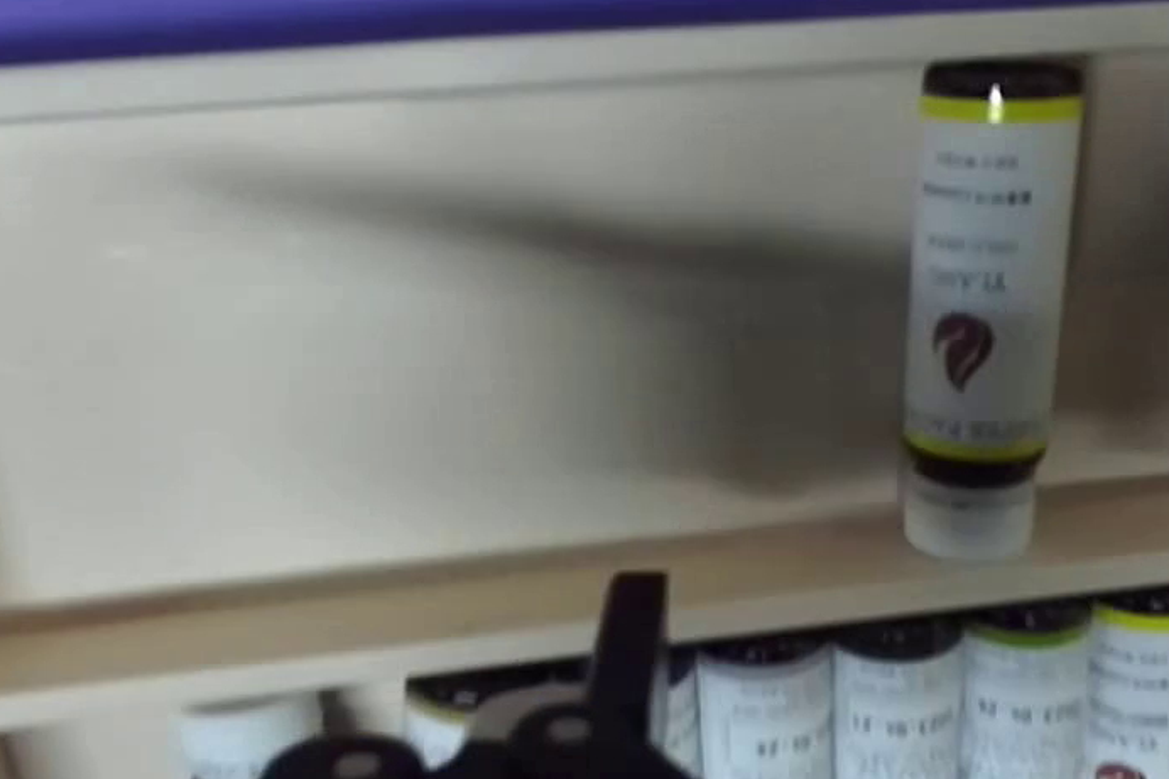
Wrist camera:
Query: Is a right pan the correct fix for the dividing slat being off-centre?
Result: No.
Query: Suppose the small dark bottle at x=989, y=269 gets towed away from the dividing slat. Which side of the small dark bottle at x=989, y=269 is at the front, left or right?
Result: Right.
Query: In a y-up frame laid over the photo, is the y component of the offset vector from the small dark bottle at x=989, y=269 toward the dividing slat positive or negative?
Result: Negative.
